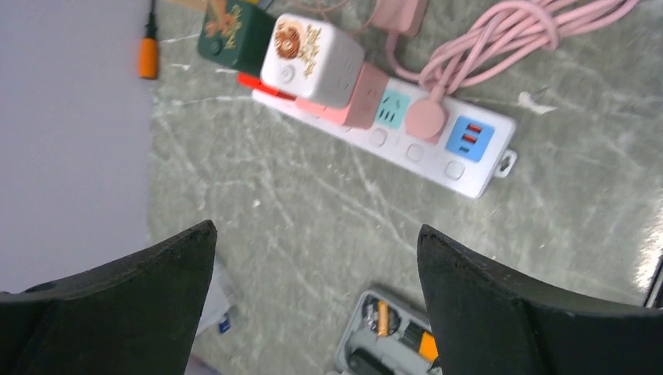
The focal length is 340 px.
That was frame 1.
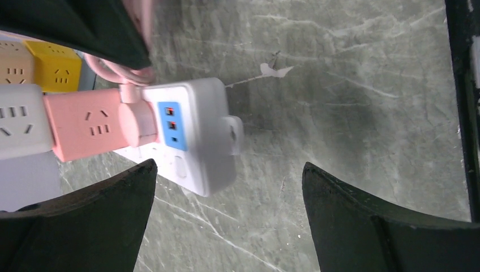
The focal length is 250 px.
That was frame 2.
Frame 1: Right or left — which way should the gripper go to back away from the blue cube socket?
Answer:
left
